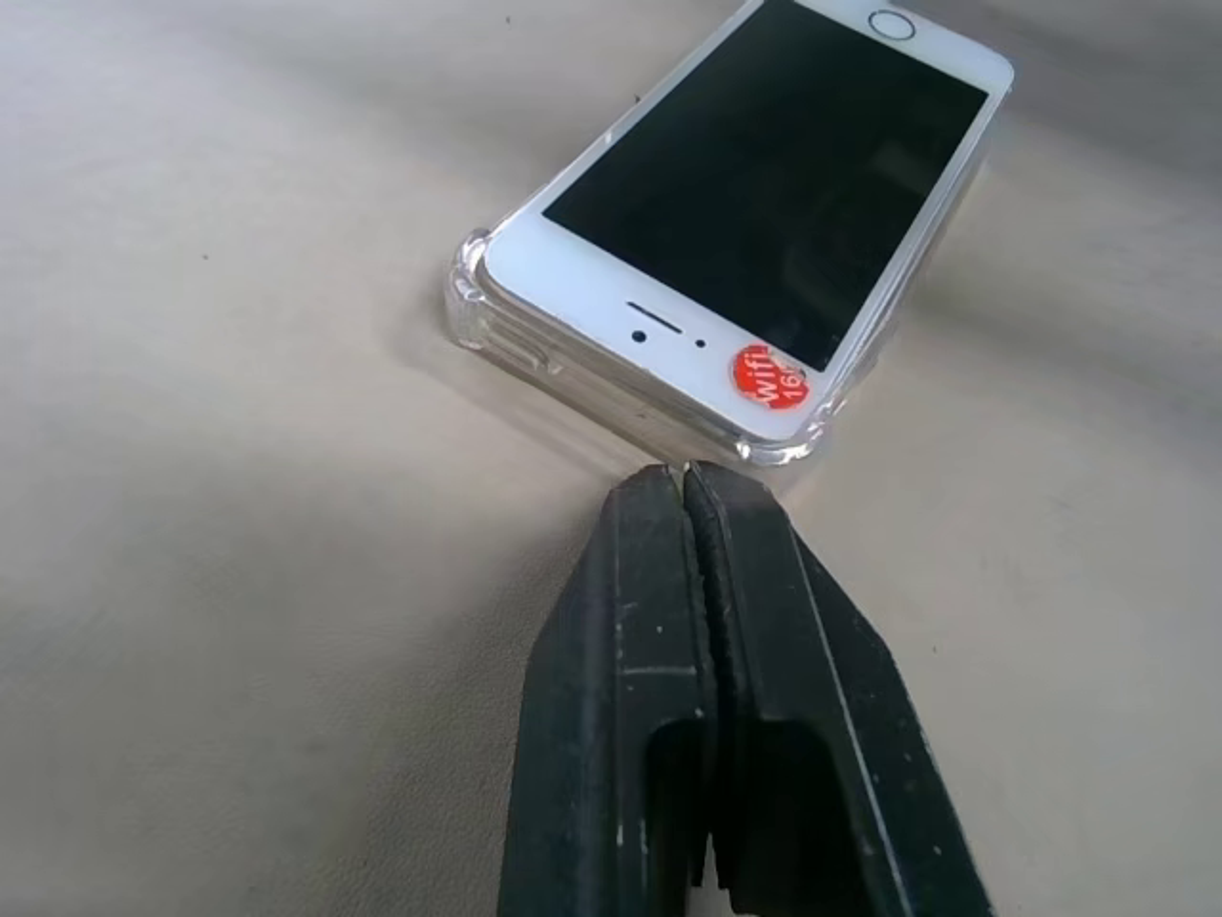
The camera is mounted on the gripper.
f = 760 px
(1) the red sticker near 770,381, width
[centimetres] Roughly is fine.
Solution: About 1 centimetre, judging by the image.
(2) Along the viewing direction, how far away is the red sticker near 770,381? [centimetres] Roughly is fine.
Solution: Approximately 11 centimetres.
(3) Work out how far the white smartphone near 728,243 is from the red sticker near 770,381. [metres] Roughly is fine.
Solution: ~0.03 metres
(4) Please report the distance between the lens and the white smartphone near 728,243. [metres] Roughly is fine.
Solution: That's 0.12 metres.
